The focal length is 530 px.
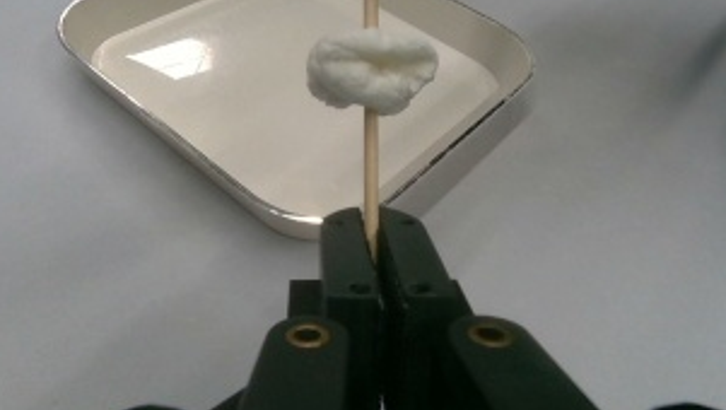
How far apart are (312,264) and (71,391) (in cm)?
7.4

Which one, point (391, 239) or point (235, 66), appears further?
point (235, 66)

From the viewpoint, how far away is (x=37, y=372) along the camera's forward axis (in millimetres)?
123

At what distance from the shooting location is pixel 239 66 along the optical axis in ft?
0.703

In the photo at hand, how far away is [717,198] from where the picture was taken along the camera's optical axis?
8.56 inches

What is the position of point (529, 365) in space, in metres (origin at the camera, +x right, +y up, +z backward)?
(0.020, -0.020, -0.066)

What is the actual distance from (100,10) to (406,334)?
19.6cm

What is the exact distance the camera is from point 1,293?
134 mm

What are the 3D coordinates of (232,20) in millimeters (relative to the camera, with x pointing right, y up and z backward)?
(-59, 83, -235)

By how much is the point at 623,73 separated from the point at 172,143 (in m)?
0.217

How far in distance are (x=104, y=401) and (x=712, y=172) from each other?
0.240 metres

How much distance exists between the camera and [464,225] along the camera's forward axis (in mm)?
184

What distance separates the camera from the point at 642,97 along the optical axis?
257 mm

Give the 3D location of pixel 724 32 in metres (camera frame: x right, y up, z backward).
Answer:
(0.200, 0.096, -0.314)

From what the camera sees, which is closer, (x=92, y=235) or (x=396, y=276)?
(x=396, y=276)

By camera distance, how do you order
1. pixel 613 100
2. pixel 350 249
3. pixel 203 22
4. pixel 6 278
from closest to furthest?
1. pixel 350 249
2. pixel 6 278
3. pixel 203 22
4. pixel 613 100

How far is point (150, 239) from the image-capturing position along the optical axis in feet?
0.508

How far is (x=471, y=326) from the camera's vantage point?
73 mm

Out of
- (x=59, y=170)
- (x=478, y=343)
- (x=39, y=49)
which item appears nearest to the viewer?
(x=478, y=343)

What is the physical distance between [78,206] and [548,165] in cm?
17.2

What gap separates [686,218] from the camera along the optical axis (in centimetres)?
20.7

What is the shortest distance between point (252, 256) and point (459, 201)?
0.077 m
